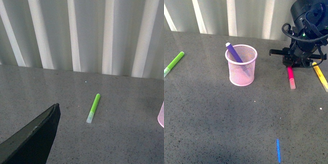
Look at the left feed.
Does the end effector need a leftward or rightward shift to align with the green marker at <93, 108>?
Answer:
left
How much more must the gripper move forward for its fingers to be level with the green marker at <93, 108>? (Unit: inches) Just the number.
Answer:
11.5
